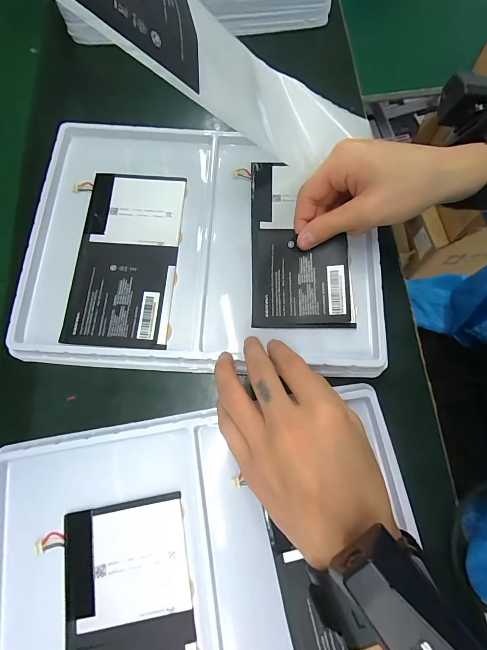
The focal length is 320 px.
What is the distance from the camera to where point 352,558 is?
0.150m

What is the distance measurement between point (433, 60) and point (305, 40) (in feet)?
3.202

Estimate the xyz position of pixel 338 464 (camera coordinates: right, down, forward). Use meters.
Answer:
(0.054, 0.079, 0.187)

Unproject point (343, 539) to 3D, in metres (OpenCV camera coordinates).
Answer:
(0.055, 0.118, 0.182)

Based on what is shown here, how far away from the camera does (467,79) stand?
242mm

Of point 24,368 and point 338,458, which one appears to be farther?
point 24,368

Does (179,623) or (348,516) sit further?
(179,623)

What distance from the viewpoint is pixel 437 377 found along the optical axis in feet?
1.108

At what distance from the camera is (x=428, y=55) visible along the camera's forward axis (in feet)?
3.419

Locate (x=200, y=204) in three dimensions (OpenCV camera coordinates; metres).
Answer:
(-0.044, -0.123, 0.326)

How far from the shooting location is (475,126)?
254mm

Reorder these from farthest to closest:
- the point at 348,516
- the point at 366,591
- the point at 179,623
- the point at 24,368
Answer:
the point at 24,368 > the point at 179,623 > the point at 348,516 > the point at 366,591

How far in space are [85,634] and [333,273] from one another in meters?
0.333

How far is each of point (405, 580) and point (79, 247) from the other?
12.83 inches

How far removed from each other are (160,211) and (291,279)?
5.68 inches

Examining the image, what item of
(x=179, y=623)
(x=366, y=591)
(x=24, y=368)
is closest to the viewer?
(x=366, y=591)

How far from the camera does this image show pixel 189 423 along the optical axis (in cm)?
27.1

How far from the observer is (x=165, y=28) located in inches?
5.99

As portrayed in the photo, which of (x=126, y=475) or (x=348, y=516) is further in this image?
(x=126, y=475)

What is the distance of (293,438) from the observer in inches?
7.44

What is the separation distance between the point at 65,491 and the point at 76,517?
0.072 feet

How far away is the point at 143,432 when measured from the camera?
26.9 cm

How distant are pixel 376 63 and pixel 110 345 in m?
1.255
